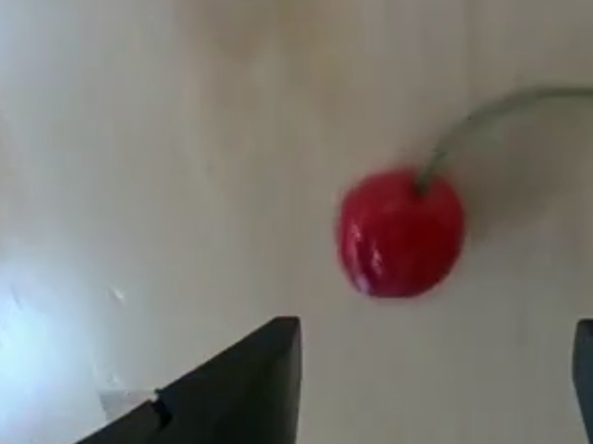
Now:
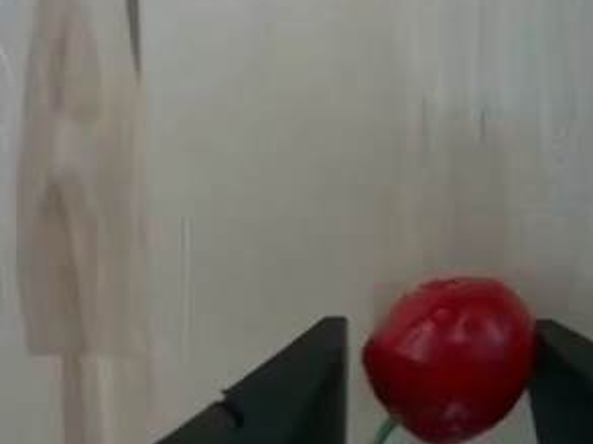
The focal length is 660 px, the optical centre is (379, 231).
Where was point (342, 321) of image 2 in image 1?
on the gripper
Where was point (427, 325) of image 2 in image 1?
moved
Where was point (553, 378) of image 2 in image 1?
on the gripper
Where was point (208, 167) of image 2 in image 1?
out of view
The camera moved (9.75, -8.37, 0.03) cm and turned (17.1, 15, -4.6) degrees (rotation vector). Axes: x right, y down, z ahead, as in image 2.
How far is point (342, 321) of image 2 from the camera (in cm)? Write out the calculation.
Match in image 1: it moves with the camera, so can't triangulate
Depth by eye ~ 10.4 cm
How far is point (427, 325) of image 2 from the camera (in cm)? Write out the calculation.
Match in image 1: it moved, so can't triangulate
Depth by eye ~ 9.7 cm
